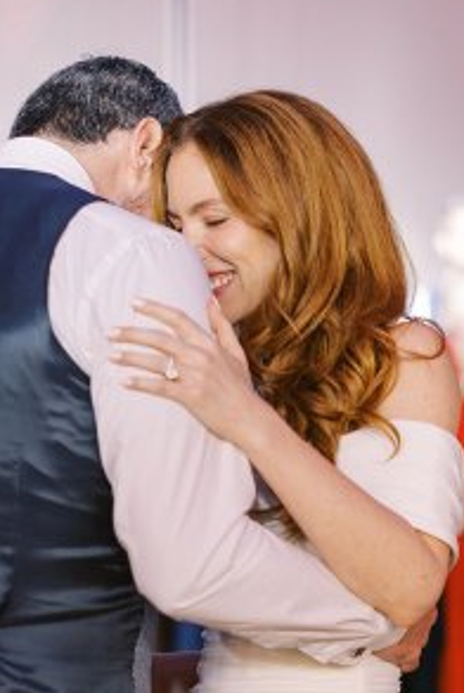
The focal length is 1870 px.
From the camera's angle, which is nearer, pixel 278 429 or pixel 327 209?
pixel 278 429

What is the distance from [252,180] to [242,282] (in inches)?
4.7

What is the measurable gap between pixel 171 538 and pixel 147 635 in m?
0.19

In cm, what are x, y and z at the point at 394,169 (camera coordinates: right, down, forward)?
(55, -60, 638)

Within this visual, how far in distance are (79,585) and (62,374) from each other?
0.18m

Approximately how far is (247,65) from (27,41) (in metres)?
0.73

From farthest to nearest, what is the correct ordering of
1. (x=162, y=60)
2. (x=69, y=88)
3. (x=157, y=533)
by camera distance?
(x=162, y=60), (x=69, y=88), (x=157, y=533)

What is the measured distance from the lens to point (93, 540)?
158cm

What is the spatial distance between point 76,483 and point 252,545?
160mm

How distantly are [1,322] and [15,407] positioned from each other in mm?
72

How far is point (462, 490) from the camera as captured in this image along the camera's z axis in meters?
1.99

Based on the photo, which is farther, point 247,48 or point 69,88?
point 247,48

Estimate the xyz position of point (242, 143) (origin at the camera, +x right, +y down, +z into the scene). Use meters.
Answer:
(0.01, -0.21, 1.97)

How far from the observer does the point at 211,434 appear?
1601 millimetres

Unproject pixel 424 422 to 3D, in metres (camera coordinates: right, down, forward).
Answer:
(0.21, 0.08, 1.99)

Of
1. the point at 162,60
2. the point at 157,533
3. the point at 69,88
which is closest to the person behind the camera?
the point at 157,533

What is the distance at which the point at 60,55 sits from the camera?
6.27 meters

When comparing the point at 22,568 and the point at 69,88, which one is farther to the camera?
the point at 69,88

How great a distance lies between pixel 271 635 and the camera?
1.69m

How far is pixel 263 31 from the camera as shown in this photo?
6.32 meters

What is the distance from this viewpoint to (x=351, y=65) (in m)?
6.38

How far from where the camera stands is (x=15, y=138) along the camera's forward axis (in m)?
1.84

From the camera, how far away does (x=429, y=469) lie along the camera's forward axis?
6.38 ft
